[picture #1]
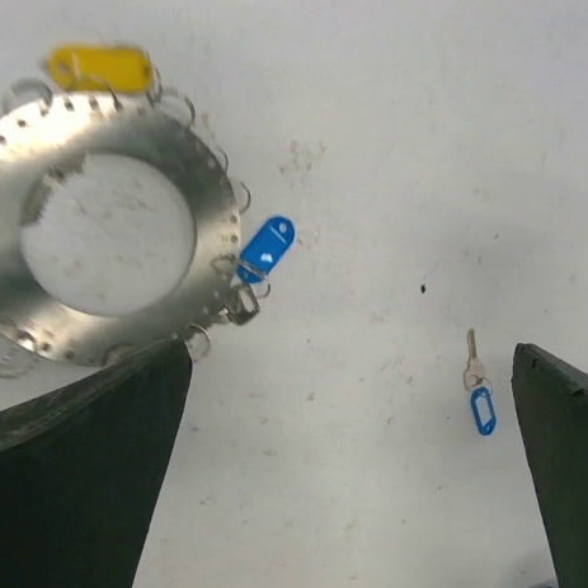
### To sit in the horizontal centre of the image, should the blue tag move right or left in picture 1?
left

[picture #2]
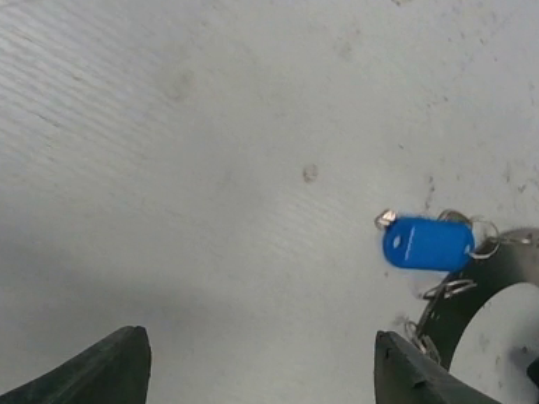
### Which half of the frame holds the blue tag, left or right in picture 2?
right

